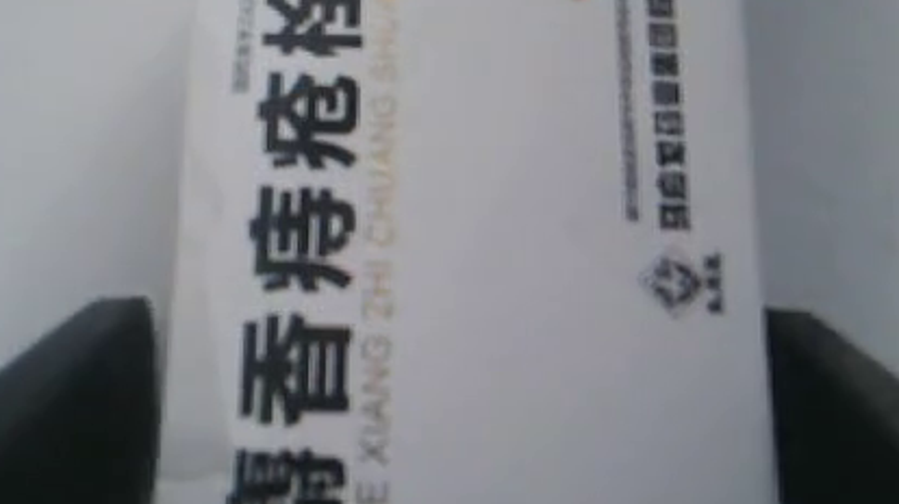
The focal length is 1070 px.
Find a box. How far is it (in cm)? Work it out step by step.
Pixel: (467, 433)
Edges: (181, 233), (754, 233)
Size in pixels = 754 − 181 = 573 px
Physical size ≈ 5.4 cm
Depth = focal length × physical size / size in pixels = 1070 × 5.4 / 573 = 10.1 cm
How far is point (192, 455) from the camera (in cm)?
9.4
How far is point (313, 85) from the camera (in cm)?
10.4
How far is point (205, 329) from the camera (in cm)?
9.7
